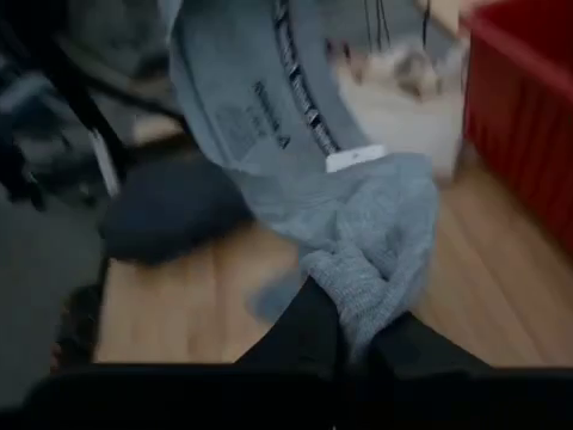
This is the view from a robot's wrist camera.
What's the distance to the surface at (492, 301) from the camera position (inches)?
19.6 in

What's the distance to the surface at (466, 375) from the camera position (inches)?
1.5 in

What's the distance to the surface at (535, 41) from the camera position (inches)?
23.2 in

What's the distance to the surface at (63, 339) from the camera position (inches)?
22.0 in

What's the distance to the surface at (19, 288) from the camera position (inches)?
73.9 in

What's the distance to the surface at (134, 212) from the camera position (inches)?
25.9 in

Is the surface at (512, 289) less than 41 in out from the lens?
yep

